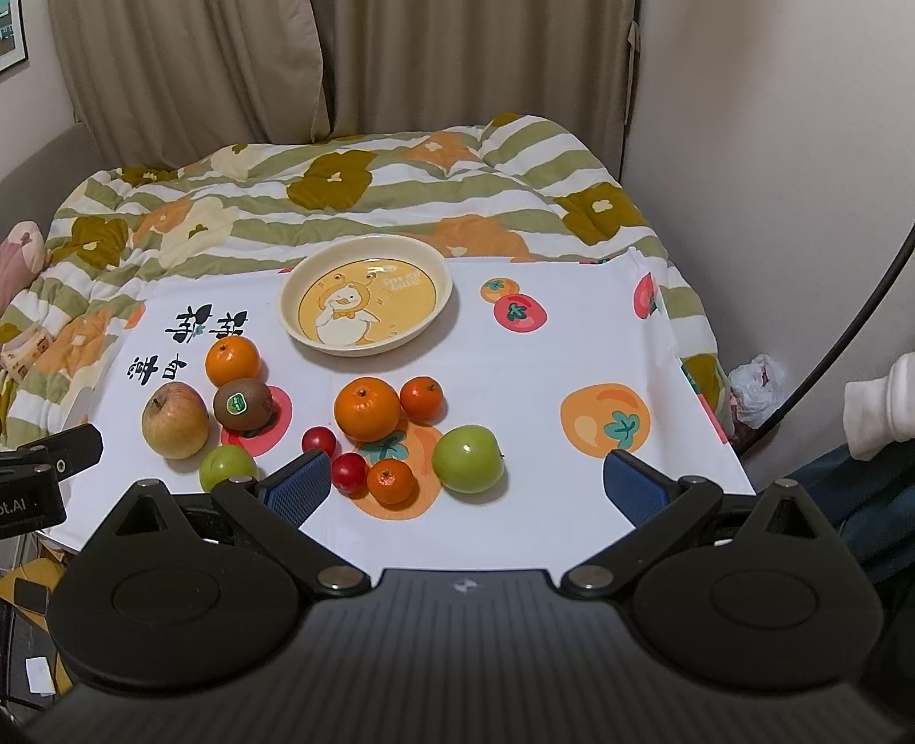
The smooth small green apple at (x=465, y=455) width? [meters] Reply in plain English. To fit around the smooth small green apple at (x=465, y=455), the fingers should spread 0.054 m.
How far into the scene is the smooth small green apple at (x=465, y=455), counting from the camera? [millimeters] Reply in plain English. The camera sees the smooth small green apple at (x=465, y=455) at a depth of 314 mm.
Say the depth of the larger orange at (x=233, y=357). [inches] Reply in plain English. In camera coordinates, the larger orange at (x=233, y=357) has a depth of 15.1 in.
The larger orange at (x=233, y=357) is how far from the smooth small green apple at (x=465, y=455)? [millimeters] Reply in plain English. Measured point to point, the smooth small green apple at (x=465, y=455) and the larger orange at (x=233, y=357) are 251 mm apart.
